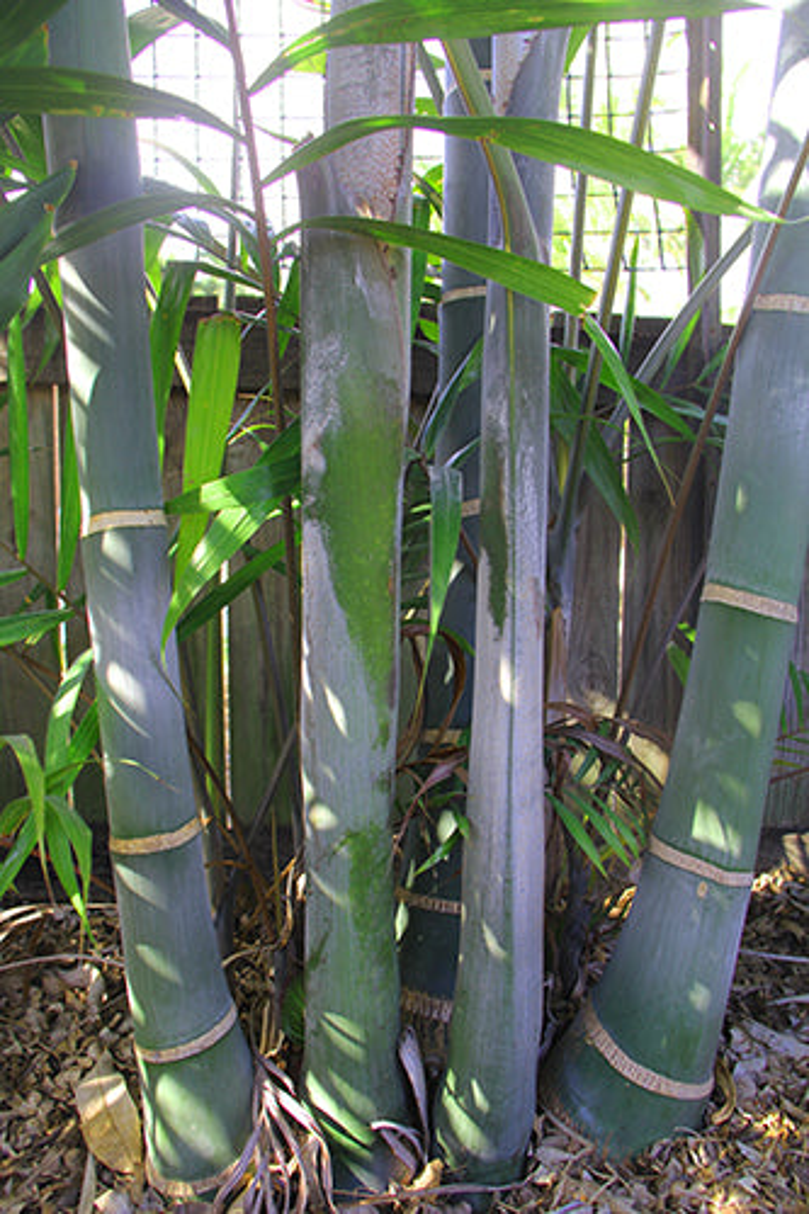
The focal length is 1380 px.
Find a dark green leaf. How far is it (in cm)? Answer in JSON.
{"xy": [545, 149], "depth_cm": 88.0}
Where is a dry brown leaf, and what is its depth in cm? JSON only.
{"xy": [110, 1118], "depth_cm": 119.2}
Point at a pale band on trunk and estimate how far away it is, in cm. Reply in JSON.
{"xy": [637, 1069], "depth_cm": 114.5}
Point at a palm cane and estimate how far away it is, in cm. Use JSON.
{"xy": [506, 673], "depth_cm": 105.8}
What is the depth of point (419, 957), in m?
1.244
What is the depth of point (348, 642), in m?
1.047
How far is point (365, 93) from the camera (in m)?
0.994
